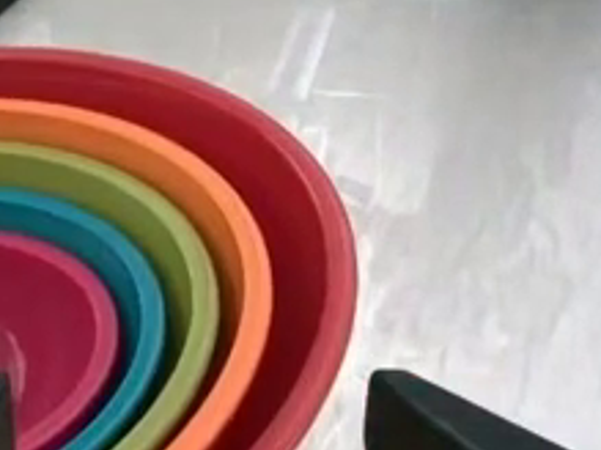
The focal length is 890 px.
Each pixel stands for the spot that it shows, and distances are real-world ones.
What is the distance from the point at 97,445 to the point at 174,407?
0.065 ft

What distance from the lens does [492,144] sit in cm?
47.4

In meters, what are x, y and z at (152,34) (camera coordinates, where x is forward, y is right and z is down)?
(0.605, -0.102, -0.130)

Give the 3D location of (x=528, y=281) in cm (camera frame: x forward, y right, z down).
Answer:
(38.1, 8.7, 2.3)

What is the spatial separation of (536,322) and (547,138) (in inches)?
5.79

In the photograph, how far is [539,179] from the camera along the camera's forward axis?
44.6 centimetres

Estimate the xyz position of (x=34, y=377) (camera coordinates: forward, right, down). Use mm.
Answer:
(257, -80, 46)

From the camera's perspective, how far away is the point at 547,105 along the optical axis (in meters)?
0.511

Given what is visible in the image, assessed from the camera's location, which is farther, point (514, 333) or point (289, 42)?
point (289, 42)

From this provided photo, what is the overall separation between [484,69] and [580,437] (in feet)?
0.935

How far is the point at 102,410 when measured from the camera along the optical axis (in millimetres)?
219

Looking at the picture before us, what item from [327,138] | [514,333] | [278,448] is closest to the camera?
[278,448]

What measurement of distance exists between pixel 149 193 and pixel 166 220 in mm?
17

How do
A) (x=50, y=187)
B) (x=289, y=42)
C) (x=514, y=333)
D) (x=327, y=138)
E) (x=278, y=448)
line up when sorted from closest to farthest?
(x=278, y=448) < (x=50, y=187) < (x=514, y=333) < (x=327, y=138) < (x=289, y=42)

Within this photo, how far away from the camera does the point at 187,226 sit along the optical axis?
0.874ft

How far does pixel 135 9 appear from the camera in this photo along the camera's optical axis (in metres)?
0.641

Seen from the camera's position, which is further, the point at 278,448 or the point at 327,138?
the point at 327,138

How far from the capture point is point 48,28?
61.4 cm

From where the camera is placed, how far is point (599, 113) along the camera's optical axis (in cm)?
50.1

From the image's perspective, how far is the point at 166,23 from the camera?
2.030 feet

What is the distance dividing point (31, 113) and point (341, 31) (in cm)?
33.3

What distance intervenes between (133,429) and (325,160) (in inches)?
11.02

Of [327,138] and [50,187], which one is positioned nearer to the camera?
[50,187]
